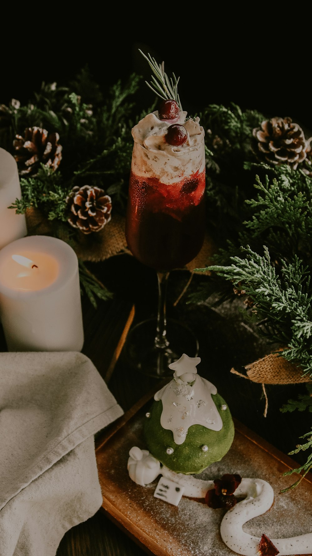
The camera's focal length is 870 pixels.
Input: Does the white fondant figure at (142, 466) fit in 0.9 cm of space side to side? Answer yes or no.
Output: no
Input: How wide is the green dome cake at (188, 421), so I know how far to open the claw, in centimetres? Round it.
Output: 6
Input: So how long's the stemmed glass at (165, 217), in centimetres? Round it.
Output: 23
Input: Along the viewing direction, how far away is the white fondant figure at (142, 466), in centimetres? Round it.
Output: 62
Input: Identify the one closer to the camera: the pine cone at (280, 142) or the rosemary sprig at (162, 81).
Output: rosemary sprig
